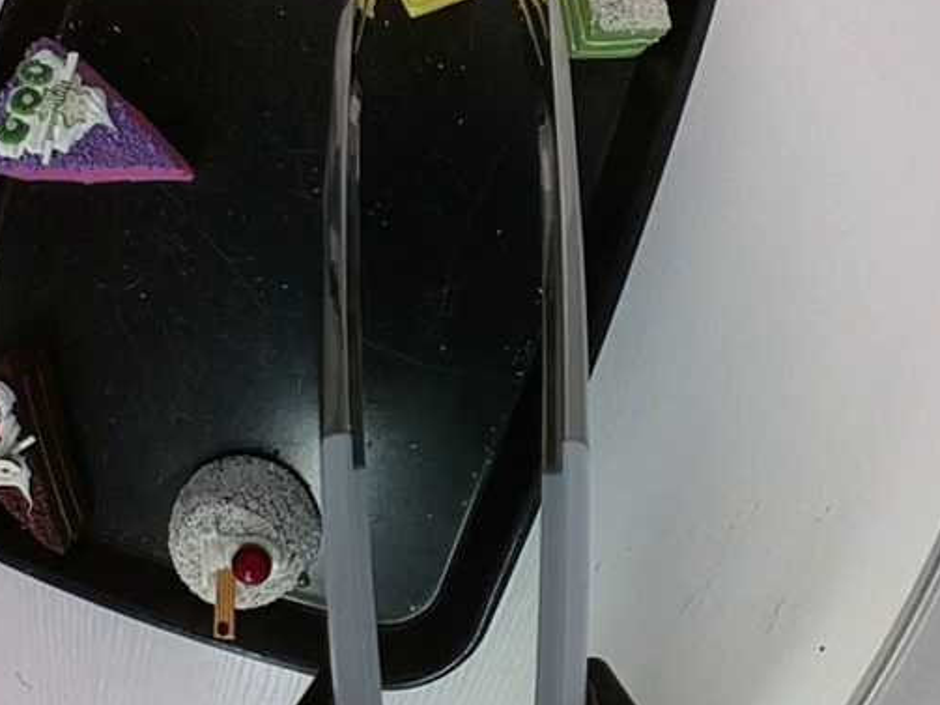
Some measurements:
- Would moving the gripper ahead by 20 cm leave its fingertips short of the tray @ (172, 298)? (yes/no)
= No
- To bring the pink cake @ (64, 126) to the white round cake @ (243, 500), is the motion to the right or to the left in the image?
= right
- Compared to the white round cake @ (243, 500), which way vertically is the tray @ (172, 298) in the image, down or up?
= up
